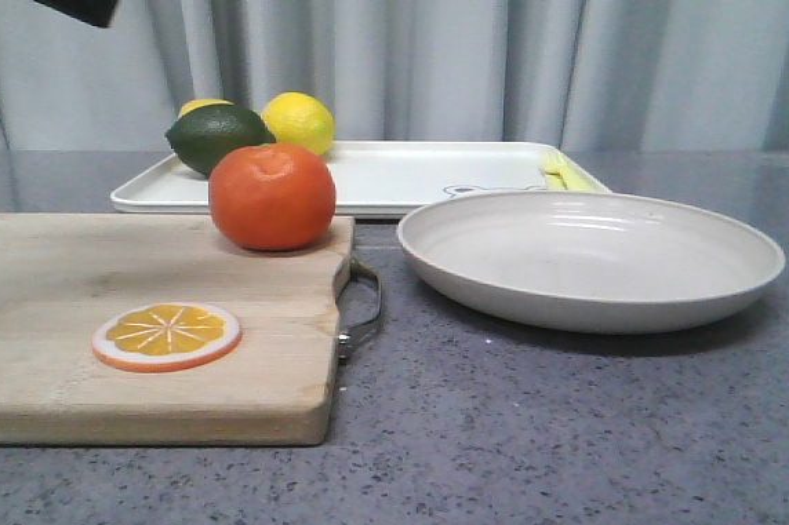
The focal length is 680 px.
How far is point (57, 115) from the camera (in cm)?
75.6
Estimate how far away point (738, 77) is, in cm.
75.2
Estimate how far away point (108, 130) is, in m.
0.748
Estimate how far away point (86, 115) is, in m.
0.741
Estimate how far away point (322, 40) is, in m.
0.811
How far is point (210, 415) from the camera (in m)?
0.231
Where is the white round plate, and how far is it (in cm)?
(684, 262), 39.6 cm
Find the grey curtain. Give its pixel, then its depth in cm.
(582, 75), 73.4 cm
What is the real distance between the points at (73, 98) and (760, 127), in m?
0.764
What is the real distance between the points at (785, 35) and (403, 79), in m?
0.414
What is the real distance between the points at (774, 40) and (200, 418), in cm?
77.3
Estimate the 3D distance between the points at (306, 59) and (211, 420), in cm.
68.3
